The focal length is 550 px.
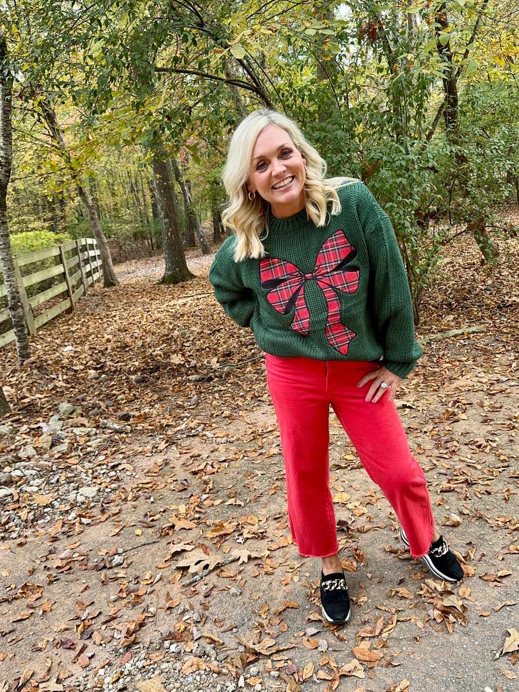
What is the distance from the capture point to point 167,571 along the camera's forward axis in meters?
3.02

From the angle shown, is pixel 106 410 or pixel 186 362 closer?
pixel 106 410

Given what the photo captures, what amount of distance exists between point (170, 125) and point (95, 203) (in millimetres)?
16308

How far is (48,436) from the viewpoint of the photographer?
15.3 feet

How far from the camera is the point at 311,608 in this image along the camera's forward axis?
259 centimetres

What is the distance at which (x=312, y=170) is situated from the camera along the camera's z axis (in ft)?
6.86

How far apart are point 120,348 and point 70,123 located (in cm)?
781

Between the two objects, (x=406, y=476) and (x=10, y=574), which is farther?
(x=10, y=574)

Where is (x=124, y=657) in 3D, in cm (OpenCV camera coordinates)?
(-61, 141, 250)

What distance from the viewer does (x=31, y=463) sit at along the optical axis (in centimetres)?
432

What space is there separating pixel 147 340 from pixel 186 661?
18.2ft

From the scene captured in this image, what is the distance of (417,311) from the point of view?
243 inches

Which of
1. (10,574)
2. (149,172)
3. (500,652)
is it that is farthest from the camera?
(149,172)

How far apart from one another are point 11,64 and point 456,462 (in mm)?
5030

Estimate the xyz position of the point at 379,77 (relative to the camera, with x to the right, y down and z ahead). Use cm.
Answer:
(115, -257, 522)

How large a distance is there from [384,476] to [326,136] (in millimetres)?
3661

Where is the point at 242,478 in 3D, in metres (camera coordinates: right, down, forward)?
(-0.12, 0.94, 3.88)

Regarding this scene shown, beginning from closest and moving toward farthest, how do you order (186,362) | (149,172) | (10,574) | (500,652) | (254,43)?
1. (500,652)
2. (10,574)
3. (254,43)
4. (186,362)
5. (149,172)

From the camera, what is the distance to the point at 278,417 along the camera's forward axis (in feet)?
7.45

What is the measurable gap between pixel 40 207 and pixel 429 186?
683 inches

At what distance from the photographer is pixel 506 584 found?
2461 mm

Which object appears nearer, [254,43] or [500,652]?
[500,652]

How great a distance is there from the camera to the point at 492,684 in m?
2.01
